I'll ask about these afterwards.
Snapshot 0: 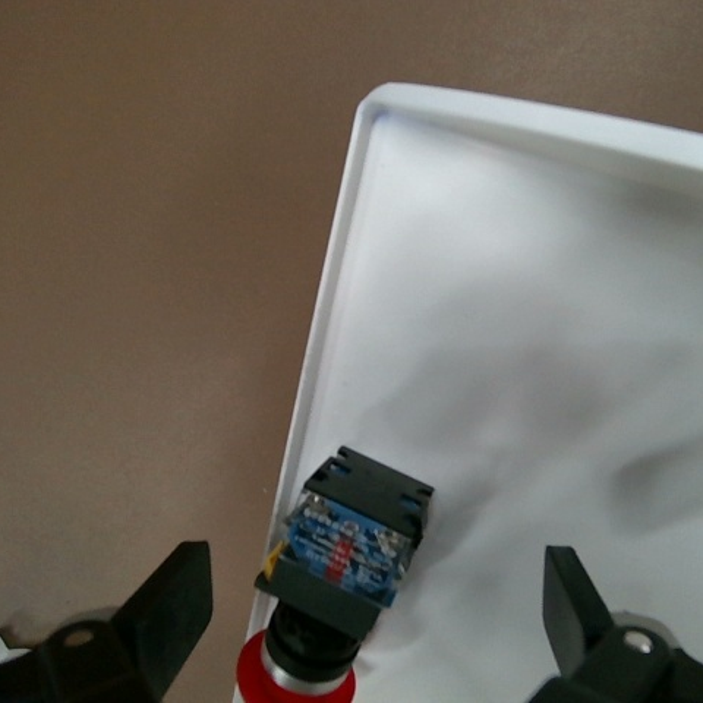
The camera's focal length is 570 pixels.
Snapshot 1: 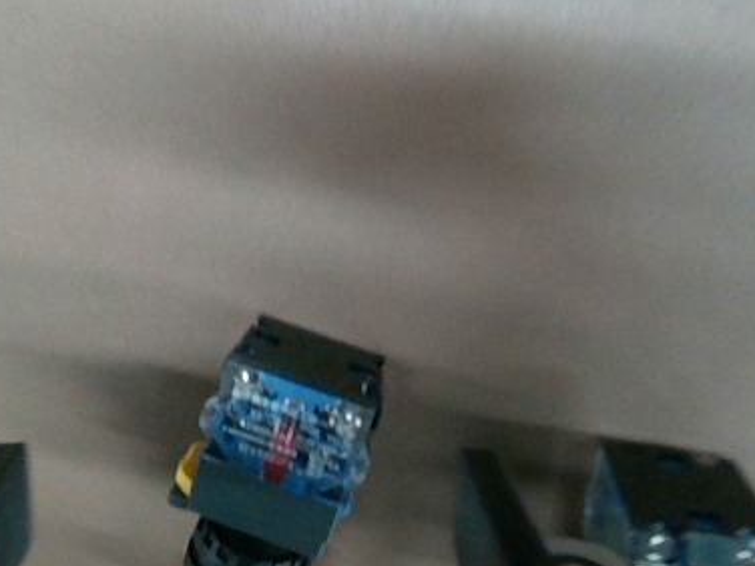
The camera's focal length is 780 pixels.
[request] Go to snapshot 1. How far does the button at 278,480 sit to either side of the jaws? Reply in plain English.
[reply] Something like 0.006 m right.
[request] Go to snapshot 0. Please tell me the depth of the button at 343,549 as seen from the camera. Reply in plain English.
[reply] About 0.156 m from the camera.
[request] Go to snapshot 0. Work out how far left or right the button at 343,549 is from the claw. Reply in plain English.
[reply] Roughly 0.010 m left for the button at 343,549.
